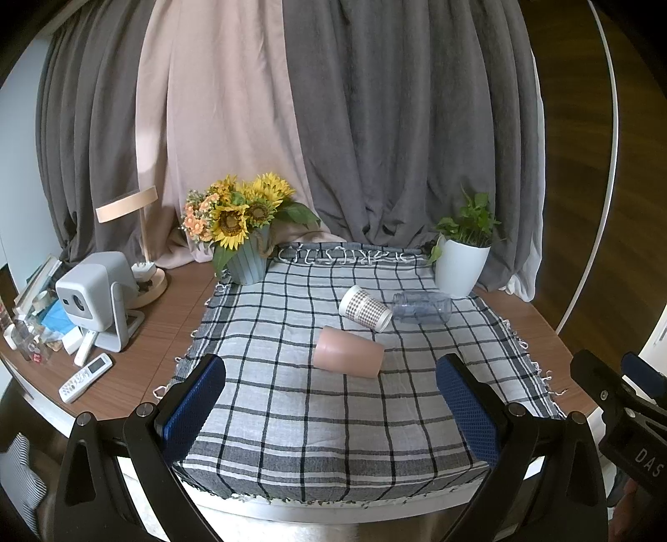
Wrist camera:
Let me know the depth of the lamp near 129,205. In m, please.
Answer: 0.424 metres.
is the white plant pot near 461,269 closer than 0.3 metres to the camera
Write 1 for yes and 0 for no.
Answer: 0
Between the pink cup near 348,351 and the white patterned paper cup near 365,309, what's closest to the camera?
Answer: The pink cup.
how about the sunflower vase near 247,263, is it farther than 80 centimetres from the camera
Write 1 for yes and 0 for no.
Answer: 0
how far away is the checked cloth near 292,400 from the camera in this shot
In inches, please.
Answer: 14.6 inches.
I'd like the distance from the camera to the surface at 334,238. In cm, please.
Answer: 78.1 centimetres.
